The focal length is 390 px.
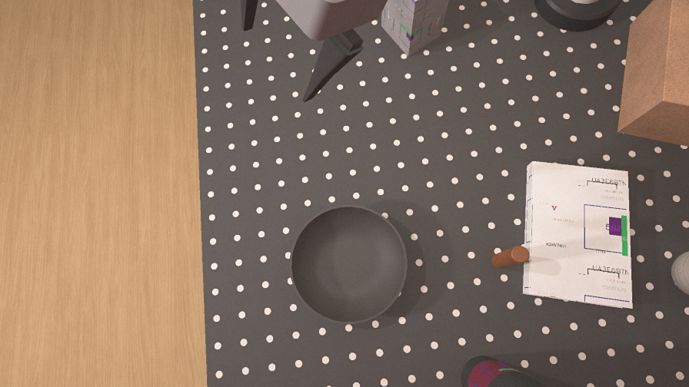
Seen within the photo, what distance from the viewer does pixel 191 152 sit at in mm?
1297

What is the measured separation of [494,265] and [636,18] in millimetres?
446

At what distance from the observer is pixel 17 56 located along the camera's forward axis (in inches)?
57.25

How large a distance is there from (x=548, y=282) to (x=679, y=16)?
388 mm

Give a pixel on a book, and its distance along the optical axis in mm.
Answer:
(577, 234), 522 mm

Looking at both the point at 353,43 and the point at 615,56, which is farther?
the point at 615,56

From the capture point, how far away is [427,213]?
56.7 cm

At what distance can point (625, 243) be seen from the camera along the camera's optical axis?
0.52 metres

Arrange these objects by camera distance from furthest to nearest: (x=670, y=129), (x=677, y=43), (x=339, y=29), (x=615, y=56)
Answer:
(x=615, y=56) > (x=670, y=129) > (x=677, y=43) > (x=339, y=29)

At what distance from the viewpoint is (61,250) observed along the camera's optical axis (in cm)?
124.3

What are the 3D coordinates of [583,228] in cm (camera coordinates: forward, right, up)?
(52.4, 31.9, -4.7)

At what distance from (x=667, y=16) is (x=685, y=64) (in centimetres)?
7.7

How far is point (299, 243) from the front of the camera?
54.2 centimetres

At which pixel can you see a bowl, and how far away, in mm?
(348, 264), 553 mm

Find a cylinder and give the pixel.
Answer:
(510,257)

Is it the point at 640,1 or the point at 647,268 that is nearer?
the point at 647,268

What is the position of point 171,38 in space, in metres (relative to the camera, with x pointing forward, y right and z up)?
(1.422, -0.629, 0.565)

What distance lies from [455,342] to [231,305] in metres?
0.31

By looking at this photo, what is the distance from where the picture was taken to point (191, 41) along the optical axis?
55.57 inches

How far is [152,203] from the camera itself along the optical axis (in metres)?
1.26
